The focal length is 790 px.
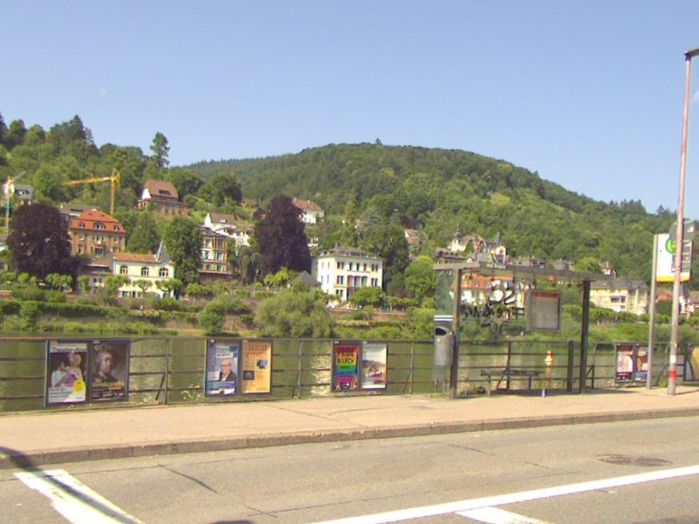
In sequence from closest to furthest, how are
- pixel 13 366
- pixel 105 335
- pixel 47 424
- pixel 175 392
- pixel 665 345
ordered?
1. pixel 47 424
2. pixel 13 366
3. pixel 105 335
4. pixel 175 392
5. pixel 665 345

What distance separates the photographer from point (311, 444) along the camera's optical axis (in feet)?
30.1

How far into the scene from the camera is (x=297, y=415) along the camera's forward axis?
10.6 metres

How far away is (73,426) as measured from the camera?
29.1 ft

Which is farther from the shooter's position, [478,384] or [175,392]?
[478,384]

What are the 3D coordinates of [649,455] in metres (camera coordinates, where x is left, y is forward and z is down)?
(-3.43, 9.36, 2.16)

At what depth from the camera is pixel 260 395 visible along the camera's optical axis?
13.1 meters

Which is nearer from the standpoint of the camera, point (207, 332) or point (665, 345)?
point (207, 332)

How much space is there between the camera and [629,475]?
26.5 feet

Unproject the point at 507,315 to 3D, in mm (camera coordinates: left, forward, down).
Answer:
(-3263, 16910, 1089)

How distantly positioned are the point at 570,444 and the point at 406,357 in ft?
19.3

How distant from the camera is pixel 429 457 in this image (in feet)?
28.6

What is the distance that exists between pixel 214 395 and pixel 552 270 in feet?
26.3

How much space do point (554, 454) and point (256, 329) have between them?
580 centimetres

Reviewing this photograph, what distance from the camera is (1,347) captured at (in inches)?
413

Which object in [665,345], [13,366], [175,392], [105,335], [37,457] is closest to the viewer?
[37,457]

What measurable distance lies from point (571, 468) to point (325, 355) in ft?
21.7

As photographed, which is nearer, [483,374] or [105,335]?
[105,335]

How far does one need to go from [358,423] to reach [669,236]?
11417 mm

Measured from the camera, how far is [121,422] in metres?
9.35

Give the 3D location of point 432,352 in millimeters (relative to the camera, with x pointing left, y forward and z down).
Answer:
(-1498, 14662, 1614)

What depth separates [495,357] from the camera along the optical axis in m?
17.2

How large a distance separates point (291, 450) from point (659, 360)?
47.4 feet
